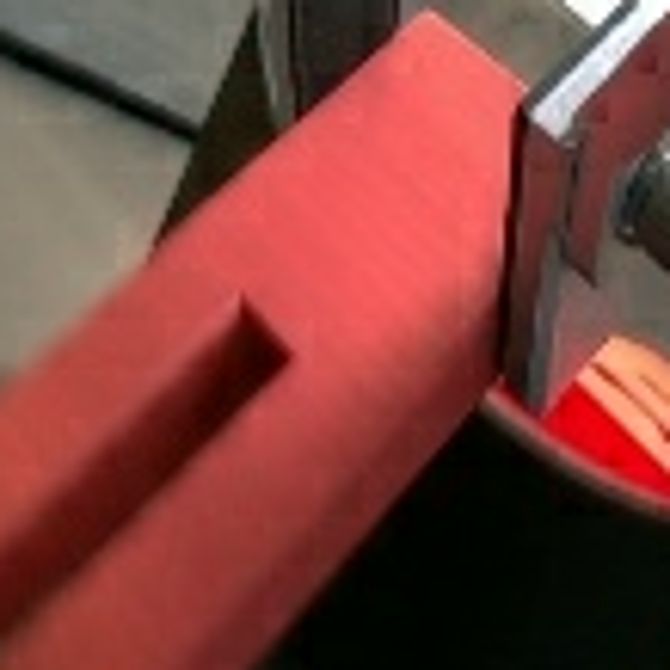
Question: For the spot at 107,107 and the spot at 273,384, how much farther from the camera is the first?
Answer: Something like 27.8 cm.

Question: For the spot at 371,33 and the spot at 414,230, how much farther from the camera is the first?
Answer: Something like 2.6 cm.

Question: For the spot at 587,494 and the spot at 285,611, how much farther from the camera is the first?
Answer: Something like 3.6 cm.

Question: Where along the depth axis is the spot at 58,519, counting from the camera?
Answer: I'd say 11.8 cm.

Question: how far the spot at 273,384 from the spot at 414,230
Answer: About 2.5 cm.

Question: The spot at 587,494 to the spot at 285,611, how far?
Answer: I'd say 5.8 cm.

